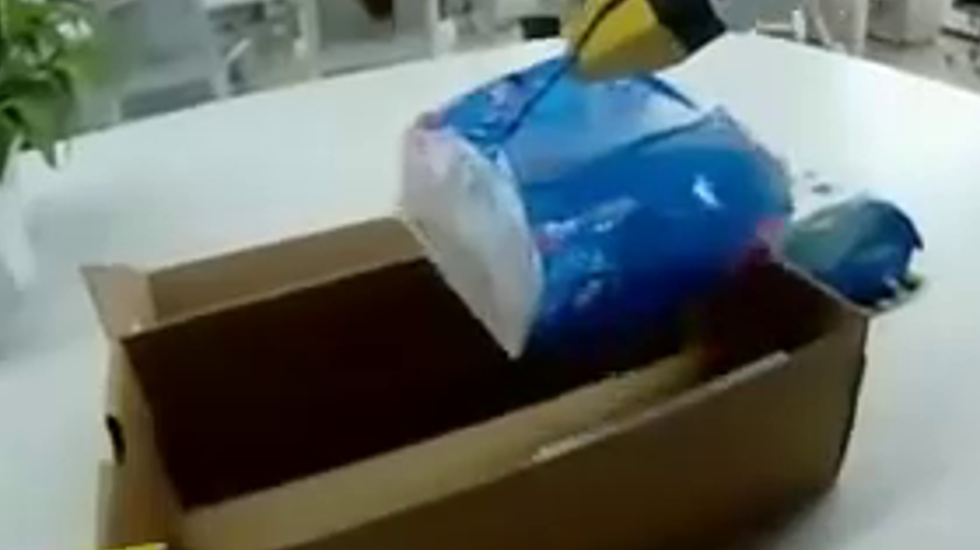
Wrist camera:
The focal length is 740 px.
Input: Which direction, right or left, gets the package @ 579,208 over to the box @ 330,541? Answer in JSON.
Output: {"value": "left"}
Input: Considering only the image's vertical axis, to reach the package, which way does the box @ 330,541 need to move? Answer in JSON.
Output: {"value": "up"}
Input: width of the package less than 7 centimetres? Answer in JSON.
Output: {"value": false}
